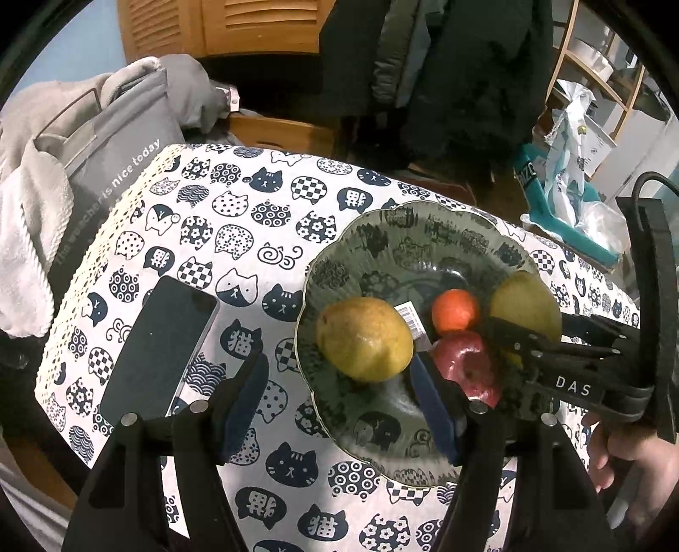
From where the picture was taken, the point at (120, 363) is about 17 cm away.
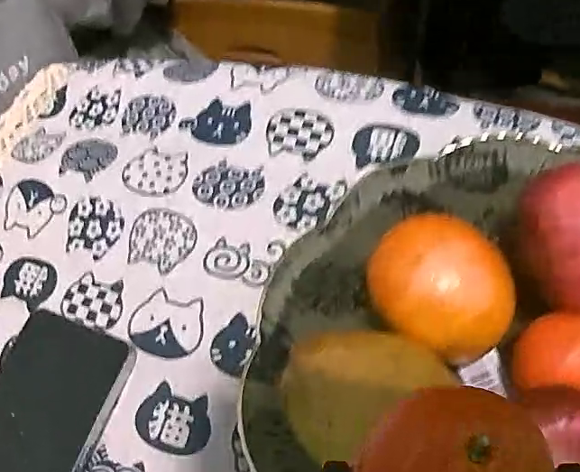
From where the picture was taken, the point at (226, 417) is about 25 cm away.
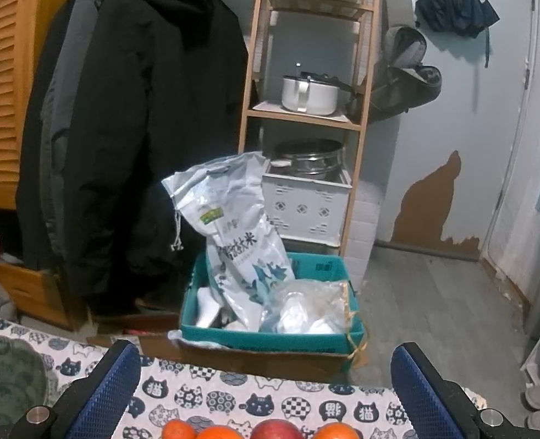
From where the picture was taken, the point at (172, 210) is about 69 cm away.
